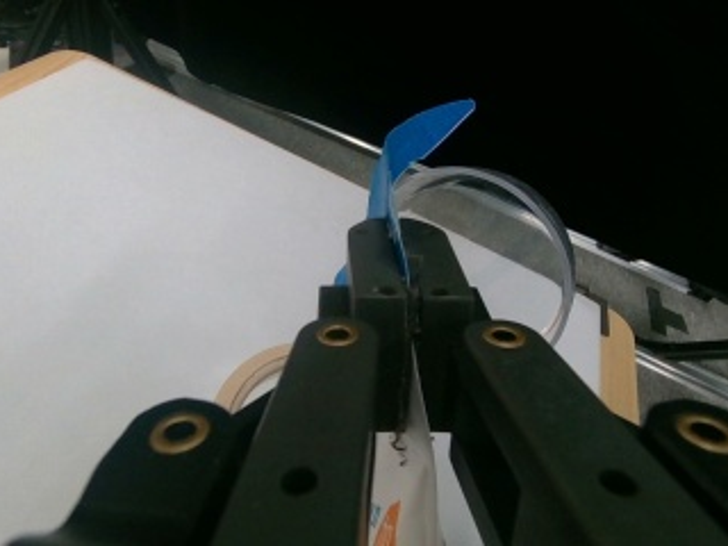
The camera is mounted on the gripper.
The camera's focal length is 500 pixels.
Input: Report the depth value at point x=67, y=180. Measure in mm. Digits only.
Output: 342
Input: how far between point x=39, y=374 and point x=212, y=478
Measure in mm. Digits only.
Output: 253
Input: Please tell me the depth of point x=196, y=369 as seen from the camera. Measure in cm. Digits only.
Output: 28.2
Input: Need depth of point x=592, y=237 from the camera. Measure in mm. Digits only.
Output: 1438
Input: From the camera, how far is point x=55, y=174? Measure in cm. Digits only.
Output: 34.3
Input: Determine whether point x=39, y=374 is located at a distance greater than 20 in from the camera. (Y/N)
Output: N
